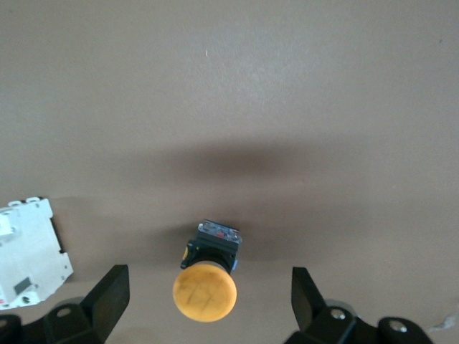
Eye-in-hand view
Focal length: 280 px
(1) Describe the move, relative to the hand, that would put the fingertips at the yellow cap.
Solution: 0.5 cm to the left, 1.2 cm down, 0.0 cm back
